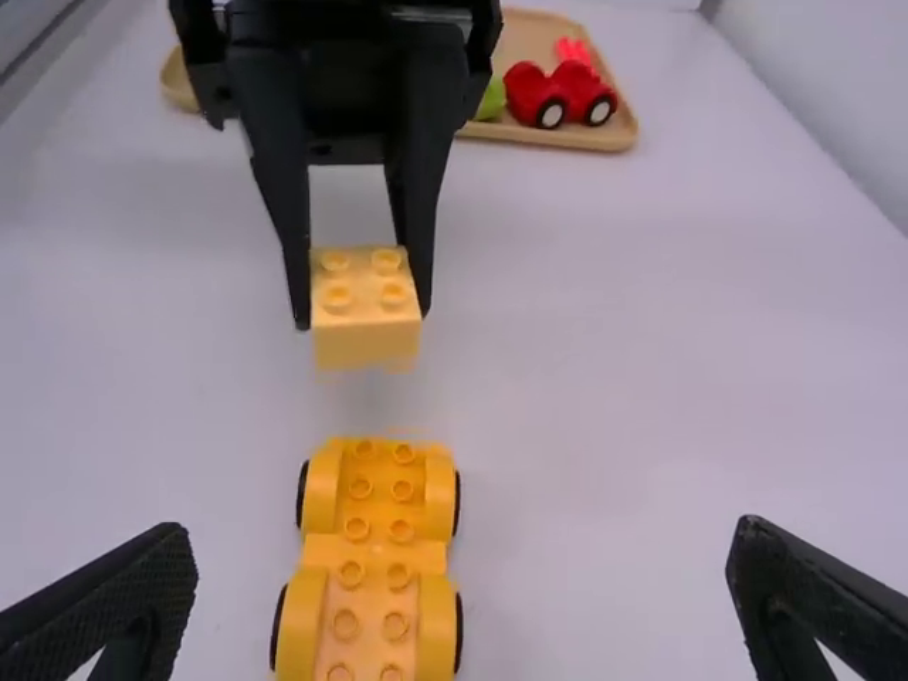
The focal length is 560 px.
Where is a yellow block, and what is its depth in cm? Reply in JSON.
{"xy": [366, 319], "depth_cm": 15.9}
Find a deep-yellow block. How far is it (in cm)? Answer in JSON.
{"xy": [371, 610], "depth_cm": 18.6}
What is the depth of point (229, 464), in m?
0.235
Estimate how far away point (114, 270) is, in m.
0.294
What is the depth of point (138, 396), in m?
0.249
